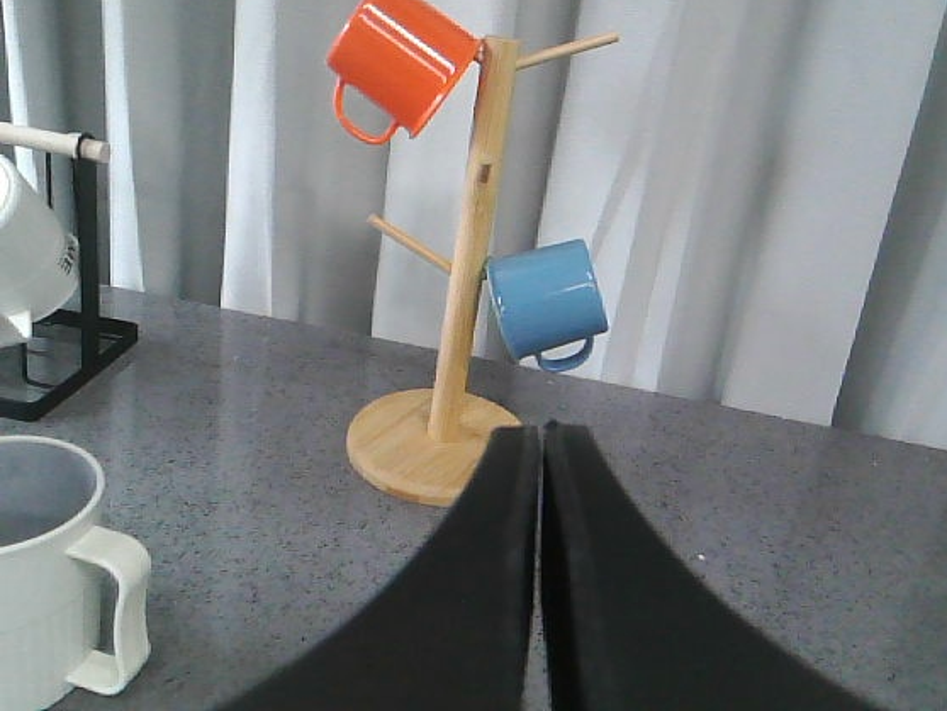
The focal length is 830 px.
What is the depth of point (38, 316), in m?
0.550
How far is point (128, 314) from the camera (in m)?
0.703
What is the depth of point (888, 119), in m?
0.620
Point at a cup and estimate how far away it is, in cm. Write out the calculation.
Pixel: (397, 50)
Edge pixels: (340, 33), (439, 104)
Size in pixels = √((439 − 340)² + (104 − 33)²) = 122 px
Real size ≈ 6.7 cm
Distance from the camera = focal length × real size ÷ size in pixels = 830 × 6.7 ÷ 122 = 45.6 cm
